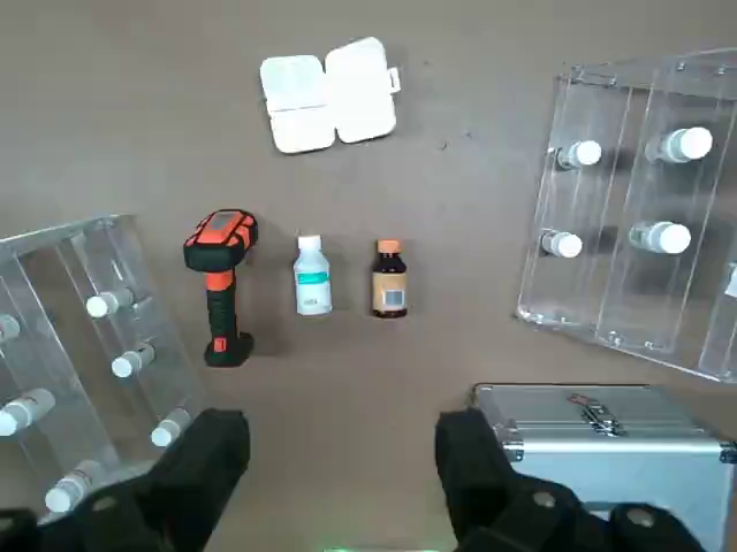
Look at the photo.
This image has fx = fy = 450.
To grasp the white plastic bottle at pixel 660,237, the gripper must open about 3.4cm.
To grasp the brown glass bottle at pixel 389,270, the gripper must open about 4.0cm.
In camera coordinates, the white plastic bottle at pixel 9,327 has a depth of 51.8cm.
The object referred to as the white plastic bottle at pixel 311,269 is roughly 9.8cm long.
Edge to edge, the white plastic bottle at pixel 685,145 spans 3.5cm.
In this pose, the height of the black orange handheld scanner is 9.2cm.
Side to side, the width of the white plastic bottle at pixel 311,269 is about 4.3cm.
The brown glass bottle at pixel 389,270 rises 4.2cm from the work surface.
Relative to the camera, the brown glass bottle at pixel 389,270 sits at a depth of 55.5cm.
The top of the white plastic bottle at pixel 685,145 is 11.3cm above the work surface.
